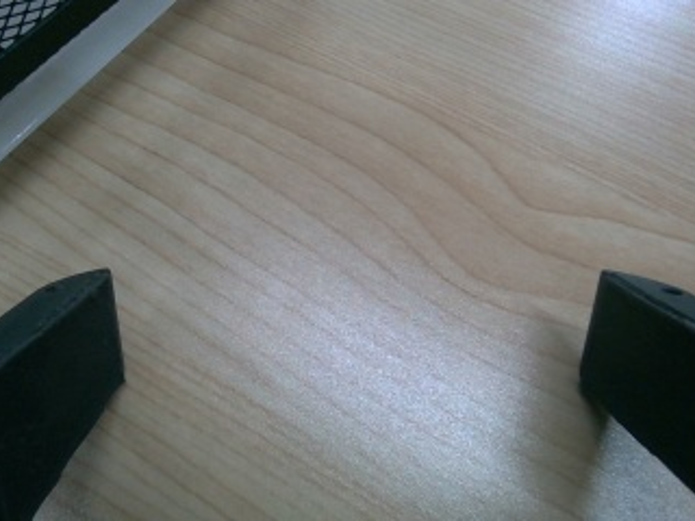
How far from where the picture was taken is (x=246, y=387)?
0.311 feet

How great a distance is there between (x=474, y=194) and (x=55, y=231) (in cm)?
10.2

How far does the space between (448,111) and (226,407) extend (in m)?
0.095

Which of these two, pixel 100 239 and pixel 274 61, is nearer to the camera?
pixel 100 239

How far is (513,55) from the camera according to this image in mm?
143

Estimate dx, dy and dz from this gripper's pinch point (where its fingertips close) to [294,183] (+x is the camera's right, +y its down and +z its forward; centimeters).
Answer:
(-1.3, -2.6, 0.5)

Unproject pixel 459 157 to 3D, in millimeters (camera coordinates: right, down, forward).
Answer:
(29, -27, 125)

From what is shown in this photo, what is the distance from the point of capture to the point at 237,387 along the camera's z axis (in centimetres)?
9.5

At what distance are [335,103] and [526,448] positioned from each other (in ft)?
0.314

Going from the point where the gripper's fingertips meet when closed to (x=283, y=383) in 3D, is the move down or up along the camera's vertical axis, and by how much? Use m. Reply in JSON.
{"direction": "down", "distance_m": 0.019}

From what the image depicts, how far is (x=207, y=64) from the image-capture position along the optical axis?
0.441 feet

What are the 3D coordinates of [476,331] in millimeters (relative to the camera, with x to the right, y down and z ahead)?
(27, 15, 104)

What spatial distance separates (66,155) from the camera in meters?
0.117

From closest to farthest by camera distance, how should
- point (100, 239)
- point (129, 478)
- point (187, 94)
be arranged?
point (129, 478)
point (100, 239)
point (187, 94)

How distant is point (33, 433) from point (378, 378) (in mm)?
62

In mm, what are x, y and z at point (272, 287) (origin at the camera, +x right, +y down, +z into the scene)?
(-17, 6, 105)

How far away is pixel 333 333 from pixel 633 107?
106 millimetres

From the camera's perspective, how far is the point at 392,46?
0.142 m

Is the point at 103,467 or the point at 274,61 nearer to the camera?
the point at 103,467

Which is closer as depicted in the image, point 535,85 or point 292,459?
point 292,459

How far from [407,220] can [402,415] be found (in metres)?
0.045

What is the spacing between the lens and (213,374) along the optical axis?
95 millimetres

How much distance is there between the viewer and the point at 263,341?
9.9 cm

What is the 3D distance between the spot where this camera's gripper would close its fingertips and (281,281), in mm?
16

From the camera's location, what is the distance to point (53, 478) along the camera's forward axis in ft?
0.204

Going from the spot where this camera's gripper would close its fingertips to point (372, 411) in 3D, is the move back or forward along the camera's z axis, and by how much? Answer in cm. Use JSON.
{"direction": "back", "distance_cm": 1.8}

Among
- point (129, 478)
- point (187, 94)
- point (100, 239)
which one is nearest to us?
point (129, 478)
